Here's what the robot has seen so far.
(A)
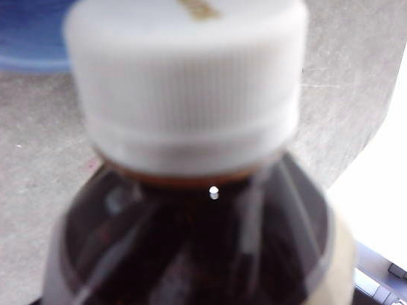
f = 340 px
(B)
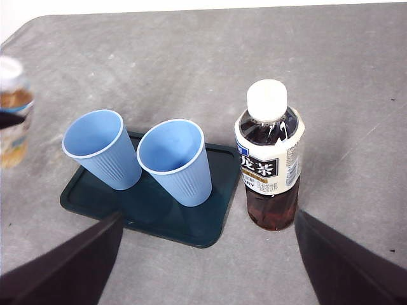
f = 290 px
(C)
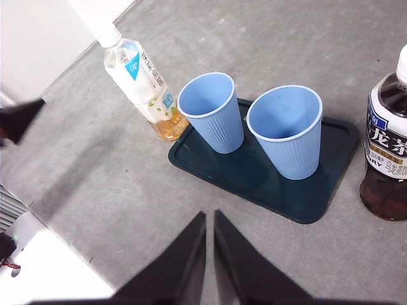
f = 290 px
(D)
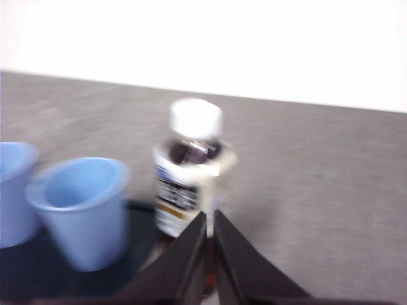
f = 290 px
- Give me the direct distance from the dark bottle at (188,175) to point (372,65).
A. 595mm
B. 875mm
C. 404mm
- A
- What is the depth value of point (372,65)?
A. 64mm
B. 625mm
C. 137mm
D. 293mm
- B
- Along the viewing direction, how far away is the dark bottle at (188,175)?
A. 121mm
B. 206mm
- B
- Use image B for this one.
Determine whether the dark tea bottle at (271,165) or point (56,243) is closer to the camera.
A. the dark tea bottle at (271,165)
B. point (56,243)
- A
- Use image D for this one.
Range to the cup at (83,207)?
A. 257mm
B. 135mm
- A
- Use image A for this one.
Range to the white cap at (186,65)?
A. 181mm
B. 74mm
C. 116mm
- C
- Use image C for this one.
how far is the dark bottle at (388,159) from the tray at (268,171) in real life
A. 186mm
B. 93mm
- A
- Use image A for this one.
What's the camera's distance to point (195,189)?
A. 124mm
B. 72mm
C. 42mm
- A
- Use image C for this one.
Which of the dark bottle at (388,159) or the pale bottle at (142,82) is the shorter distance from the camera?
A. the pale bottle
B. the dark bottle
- B
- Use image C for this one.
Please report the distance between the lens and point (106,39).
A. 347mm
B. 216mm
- A
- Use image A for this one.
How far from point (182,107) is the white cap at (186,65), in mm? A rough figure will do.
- 15mm.
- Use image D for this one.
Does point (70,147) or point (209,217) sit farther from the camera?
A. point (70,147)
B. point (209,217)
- A
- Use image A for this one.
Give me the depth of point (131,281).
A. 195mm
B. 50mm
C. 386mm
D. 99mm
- D
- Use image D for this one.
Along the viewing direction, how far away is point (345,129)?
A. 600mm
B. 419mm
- A
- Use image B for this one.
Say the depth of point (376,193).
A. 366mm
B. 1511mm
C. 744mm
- A
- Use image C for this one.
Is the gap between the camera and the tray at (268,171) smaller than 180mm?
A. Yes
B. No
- B
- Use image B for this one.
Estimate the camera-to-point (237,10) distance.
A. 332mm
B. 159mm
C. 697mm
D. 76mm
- C
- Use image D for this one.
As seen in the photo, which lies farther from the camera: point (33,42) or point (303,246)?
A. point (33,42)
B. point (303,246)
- A
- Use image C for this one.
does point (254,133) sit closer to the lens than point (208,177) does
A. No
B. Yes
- B
